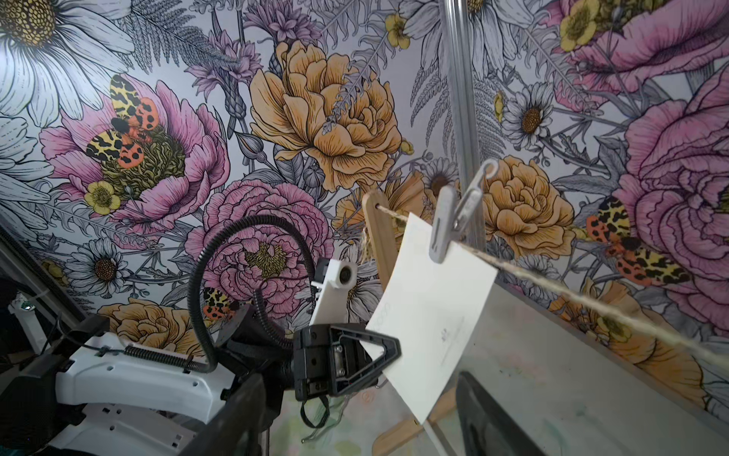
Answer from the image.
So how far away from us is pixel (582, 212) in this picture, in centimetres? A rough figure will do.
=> 49 centimetres
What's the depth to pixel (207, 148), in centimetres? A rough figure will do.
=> 53 centimetres
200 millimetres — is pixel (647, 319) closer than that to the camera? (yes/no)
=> No
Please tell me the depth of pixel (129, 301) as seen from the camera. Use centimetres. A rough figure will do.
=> 58 centimetres
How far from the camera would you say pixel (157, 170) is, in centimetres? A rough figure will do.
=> 51 centimetres
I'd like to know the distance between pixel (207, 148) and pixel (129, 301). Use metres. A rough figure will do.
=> 0.37 metres
